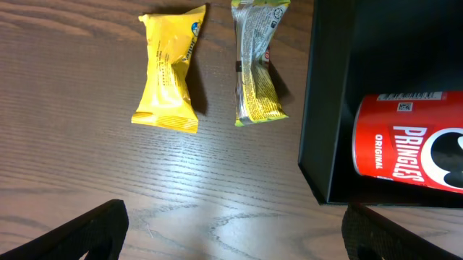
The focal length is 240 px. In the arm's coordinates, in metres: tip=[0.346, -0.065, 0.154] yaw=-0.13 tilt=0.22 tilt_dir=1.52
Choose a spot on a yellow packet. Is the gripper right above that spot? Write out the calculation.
Yellow packet: at (164, 111)
Where the gripper would land: (235, 125)
Offset right in the picture ~ -0.066 m
Offset up in the picture ~ 0.019 m
Picture right, in the arm's axes = (cos(yaw), sin(yaw)) = (cos(-0.13), sin(-0.13)) = (0.992, -0.130)
Picture up, in the arm's axes = (-sin(yaw), cos(yaw)) = (0.130, 0.992)
Move = offset right * picture right + offset up * picture up = -0.066 * (0.992, -0.130) + 0.019 * (0.130, 0.992) = (-0.063, 0.027) m
Goal = tip + move = (0.346, -0.065) + (-0.063, 0.027) = (0.283, -0.038) m
Distance to move = sqrt((-0.063)**2 + 0.027**2) = 0.069 m
Lined up (within 0.02 m)? 0.069 >= 0.02, so no
